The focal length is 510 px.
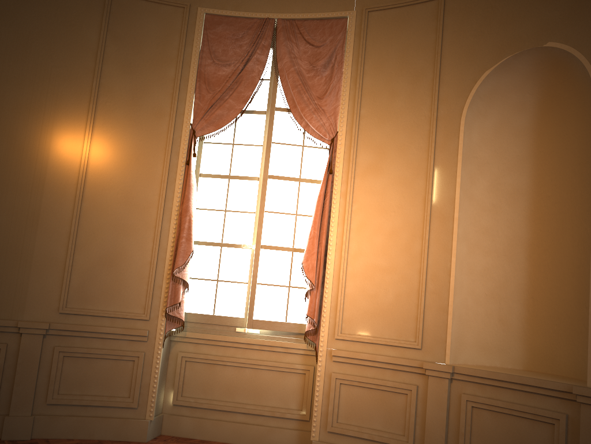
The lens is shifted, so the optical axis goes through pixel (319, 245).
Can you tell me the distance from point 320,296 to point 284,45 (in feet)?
7.36

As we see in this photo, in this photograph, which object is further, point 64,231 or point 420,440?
point 64,231

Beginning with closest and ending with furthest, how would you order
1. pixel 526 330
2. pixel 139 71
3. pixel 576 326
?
1. pixel 576 326
2. pixel 526 330
3. pixel 139 71

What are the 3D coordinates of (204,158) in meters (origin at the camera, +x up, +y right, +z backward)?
(0.80, -1.06, -4.71)

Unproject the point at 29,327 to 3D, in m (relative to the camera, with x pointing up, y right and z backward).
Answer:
(-0.63, -2.24, -3.96)

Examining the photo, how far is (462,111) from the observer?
3870 mm

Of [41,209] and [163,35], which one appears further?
[163,35]

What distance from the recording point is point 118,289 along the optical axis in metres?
4.25

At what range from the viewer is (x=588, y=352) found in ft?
9.96

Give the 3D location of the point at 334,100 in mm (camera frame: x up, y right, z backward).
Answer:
(1244, 131, -4387)

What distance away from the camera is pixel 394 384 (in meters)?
3.80

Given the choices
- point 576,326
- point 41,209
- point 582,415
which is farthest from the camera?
point 41,209

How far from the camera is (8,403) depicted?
12.9ft

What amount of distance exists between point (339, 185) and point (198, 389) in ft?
7.00

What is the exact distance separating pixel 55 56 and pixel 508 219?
3907mm

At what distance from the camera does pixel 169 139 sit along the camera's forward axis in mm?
4428

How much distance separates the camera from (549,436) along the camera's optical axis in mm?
3140

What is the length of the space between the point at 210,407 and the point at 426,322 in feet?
6.55

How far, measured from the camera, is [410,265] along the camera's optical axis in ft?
12.8

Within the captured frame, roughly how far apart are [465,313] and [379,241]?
849mm

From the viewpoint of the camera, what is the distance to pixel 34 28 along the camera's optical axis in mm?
4195

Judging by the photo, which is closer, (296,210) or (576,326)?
(576,326)

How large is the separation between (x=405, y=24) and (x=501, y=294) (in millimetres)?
2320
